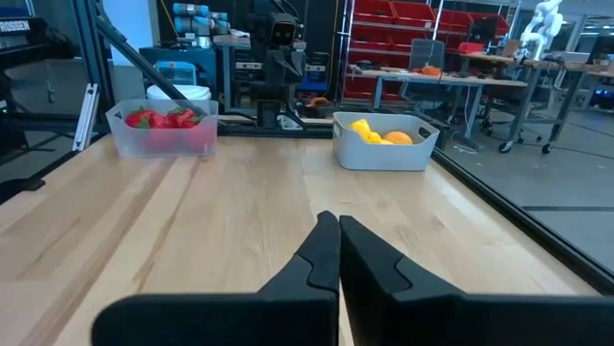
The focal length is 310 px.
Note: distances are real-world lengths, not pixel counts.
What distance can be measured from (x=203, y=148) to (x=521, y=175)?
3.15 metres

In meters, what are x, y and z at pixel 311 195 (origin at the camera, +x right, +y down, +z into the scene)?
(0.007, 0.037, 0.504)

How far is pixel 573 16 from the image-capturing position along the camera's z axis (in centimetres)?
342.7

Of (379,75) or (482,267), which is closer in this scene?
(482,267)

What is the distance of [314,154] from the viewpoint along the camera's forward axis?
0.68 m

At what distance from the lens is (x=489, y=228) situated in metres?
0.45

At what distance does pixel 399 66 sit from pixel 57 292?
3.84 m

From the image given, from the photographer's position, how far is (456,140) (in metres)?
3.58

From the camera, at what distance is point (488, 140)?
3.75 meters

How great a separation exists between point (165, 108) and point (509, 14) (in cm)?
420.2

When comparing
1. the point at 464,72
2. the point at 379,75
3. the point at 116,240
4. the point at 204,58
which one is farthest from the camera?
the point at 464,72

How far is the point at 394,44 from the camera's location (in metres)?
3.56

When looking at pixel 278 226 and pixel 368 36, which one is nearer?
pixel 278 226

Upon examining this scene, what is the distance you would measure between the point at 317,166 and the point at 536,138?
4.15 metres

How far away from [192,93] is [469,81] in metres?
2.64

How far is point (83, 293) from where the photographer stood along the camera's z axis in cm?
29.4

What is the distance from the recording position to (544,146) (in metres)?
3.46

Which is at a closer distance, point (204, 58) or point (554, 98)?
point (204, 58)

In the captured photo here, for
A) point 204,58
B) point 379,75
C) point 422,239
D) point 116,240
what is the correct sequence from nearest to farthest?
point 116,240 → point 422,239 → point 204,58 → point 379,75

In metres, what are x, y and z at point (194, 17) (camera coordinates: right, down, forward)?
(-1.007, -1.388, 2.806)

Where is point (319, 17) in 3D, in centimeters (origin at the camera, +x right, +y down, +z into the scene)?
(13.5, -171.4, 346.5)

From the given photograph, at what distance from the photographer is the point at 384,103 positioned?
11.717 feet

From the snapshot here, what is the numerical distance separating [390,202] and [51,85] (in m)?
4.10
